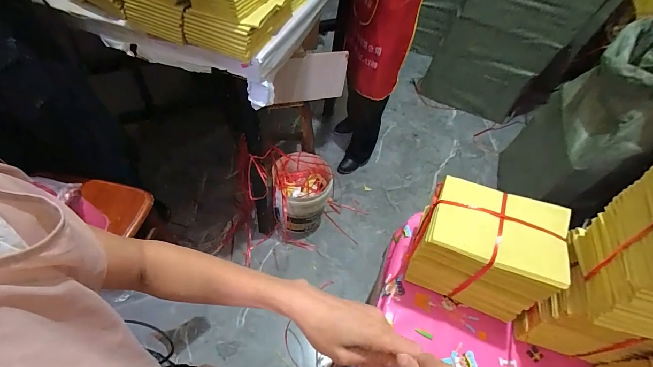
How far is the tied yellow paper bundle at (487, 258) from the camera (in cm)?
47.7
